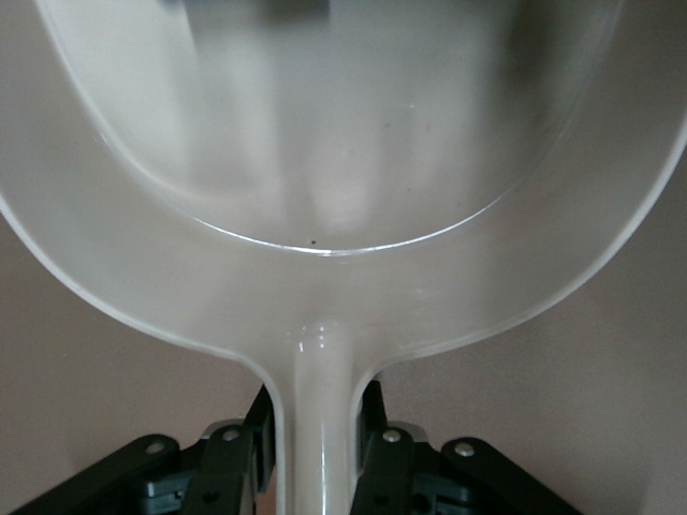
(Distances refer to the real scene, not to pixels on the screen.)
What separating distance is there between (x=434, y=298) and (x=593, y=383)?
11.7 cm

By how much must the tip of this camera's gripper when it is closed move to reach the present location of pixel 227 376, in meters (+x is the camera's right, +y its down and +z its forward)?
(-0.052, -0.003, 0.052)

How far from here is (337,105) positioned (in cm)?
15.9

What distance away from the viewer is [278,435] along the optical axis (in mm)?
129

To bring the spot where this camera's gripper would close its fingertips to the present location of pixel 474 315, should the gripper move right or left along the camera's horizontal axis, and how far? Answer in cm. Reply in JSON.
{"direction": "right", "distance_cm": 5.4}

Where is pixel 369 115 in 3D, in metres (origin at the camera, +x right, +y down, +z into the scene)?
(0.009, -0.057, 0.160)

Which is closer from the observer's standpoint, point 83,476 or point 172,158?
point 83,476

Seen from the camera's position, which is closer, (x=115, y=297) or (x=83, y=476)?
(x=83, y=476)

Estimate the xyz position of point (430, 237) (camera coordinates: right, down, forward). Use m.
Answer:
(0.035, -0.010, 0.172)

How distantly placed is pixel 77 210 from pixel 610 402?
0.253 m

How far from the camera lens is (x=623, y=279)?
0.185 meters

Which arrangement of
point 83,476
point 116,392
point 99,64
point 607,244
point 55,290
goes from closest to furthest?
point 83,476, point 607,244, point 99,64, point 55,290, point 116,392

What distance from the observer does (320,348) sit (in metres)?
0.144

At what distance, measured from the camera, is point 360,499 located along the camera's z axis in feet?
0.279

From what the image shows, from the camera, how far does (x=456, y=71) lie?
6.00 inches

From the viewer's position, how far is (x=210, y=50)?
153 mm

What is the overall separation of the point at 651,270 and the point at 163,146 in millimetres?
215

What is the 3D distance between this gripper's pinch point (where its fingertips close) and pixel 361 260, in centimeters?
6.6

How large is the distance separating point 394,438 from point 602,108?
12.8 centimetres

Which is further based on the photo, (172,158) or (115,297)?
(172,158)

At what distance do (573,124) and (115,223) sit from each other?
171 mm

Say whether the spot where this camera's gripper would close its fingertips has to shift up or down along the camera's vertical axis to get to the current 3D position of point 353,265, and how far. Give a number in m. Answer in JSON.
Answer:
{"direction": "up", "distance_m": 0.061}

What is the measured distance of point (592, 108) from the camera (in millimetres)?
144

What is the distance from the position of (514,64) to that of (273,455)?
0.162 meters

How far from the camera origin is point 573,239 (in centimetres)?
13.5

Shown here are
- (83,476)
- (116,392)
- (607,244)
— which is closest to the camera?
(83,476)

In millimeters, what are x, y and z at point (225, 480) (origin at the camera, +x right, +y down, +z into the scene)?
(-27, 48, 91)
